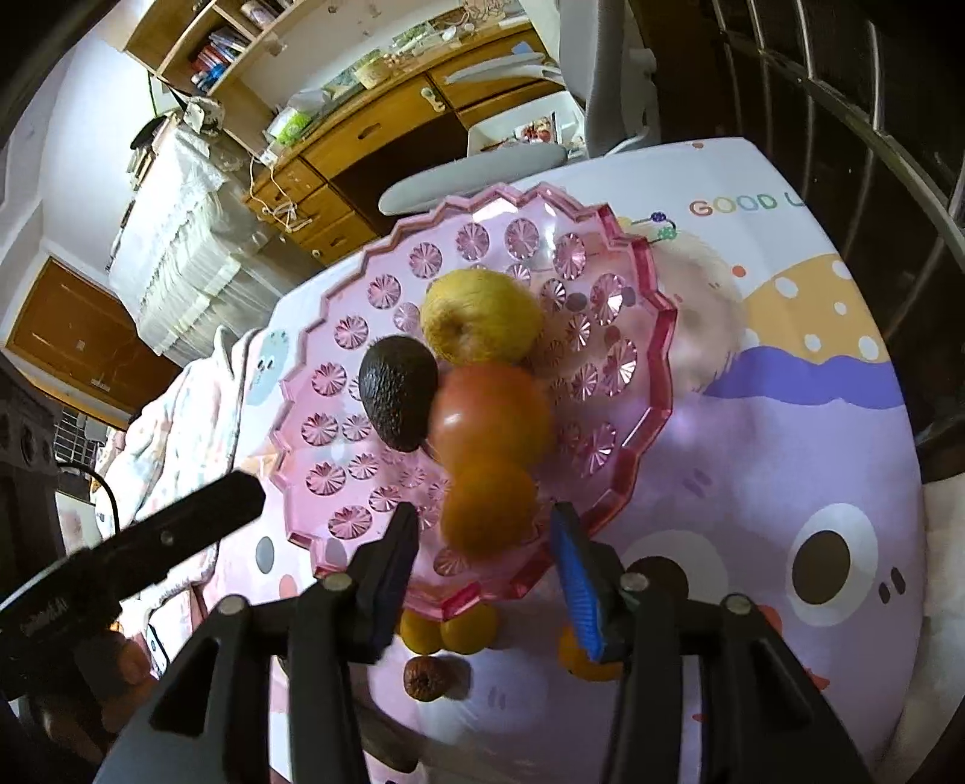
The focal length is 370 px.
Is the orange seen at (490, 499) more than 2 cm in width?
yes
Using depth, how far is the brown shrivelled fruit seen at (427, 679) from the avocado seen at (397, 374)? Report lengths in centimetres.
19.5 cm
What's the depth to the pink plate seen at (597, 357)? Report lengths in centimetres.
19.4 cm
